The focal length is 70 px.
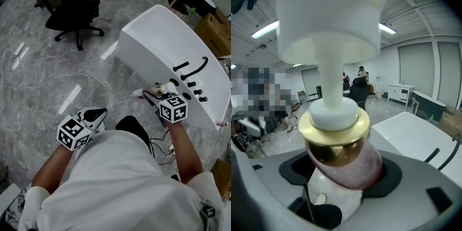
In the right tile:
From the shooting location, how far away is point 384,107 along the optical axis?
8.043 ft

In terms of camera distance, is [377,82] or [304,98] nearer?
[377,82]

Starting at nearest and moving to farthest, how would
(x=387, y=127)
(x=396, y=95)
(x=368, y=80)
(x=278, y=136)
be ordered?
1. (x=387, y=127)
2. (x=278, y=136)
3. (x=396, y=95)
4. (x=368, y=80)

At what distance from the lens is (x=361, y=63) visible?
433.4 cm

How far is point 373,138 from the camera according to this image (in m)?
0.758

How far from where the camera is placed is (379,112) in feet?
7.201

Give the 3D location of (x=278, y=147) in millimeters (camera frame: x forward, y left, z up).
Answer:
(1135, 1677, -810)

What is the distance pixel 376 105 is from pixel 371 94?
1.906 m

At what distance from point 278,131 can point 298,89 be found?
3.995 m

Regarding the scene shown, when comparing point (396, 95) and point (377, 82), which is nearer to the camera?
point (396, 95)

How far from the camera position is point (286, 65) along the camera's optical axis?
2.637 m

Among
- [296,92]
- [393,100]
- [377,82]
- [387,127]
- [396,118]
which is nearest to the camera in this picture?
[387,127]

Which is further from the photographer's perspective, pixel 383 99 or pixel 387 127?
pixel 383 99

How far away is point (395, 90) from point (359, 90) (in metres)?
2.202

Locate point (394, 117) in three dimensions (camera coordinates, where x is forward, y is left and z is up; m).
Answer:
(0.837, -0.647, -0.028)

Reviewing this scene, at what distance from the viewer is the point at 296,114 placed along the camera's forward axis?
9.125 feet

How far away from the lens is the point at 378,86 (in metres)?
3.433

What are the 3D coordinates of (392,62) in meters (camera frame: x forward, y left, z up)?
(2.455, -2.252, 2.456)

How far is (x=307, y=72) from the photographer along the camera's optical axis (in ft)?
13.843

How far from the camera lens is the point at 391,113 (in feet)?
6.584

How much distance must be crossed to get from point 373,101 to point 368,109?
1.032m

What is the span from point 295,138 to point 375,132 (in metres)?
1.811

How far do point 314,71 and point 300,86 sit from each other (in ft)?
5.291
